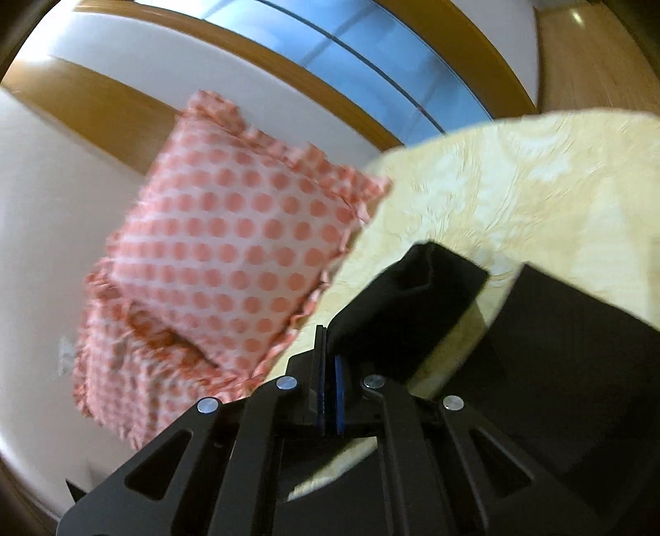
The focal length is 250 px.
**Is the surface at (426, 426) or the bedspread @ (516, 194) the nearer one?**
The surface at (426, 426).

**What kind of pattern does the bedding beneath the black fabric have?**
It has a faint, swirling floral-like pattern.

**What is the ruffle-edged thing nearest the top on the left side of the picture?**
A pillow

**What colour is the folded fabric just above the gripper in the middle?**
Black

